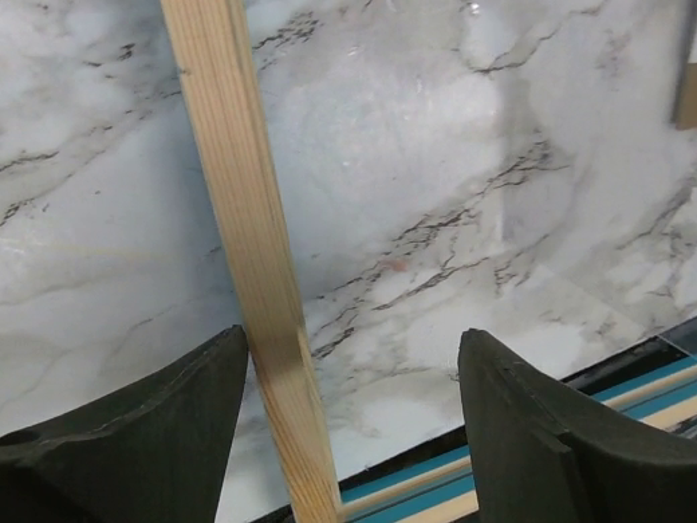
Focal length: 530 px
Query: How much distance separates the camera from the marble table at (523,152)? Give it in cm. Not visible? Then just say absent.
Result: 18.3 cm
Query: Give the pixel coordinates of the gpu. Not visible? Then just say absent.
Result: absent
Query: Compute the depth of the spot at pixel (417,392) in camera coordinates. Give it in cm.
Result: 21.3 cm
